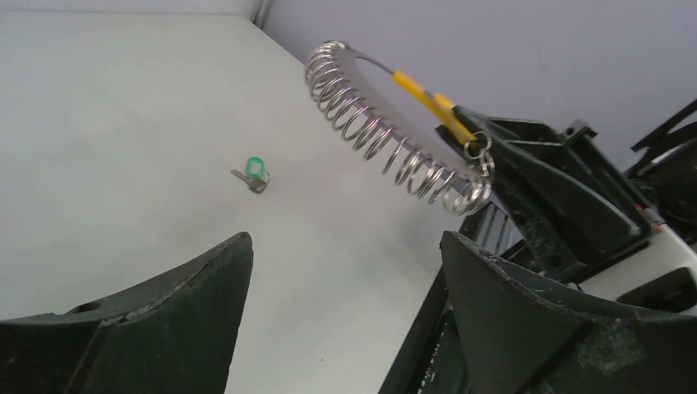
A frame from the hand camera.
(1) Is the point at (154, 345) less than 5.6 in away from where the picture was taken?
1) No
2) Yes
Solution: 2
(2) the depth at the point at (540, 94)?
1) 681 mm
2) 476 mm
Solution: 1
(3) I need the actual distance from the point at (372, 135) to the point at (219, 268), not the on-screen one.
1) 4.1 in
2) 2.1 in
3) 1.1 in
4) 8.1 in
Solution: 1
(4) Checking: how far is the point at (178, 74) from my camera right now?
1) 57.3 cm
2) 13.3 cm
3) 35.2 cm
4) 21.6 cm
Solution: 1
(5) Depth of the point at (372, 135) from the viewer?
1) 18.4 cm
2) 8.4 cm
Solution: 1
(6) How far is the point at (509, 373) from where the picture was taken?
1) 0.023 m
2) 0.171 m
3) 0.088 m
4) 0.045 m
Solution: 3
